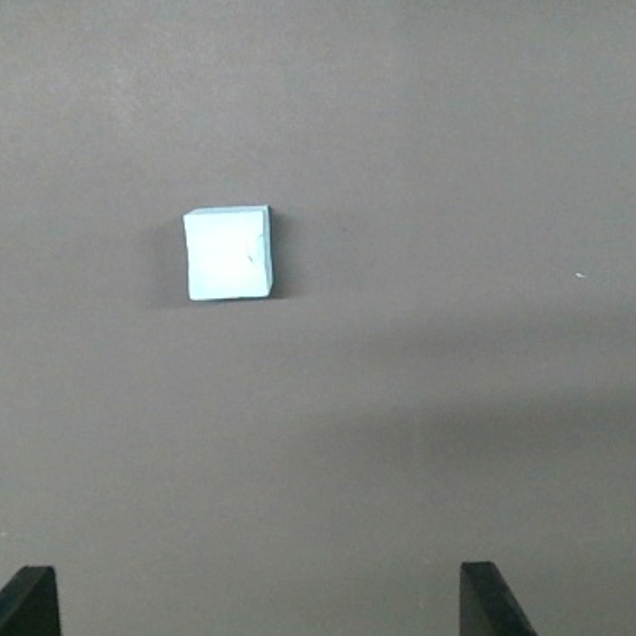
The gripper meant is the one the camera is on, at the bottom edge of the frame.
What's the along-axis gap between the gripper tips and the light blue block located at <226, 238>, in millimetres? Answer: Approx. 343 mm
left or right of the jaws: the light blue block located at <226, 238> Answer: Left
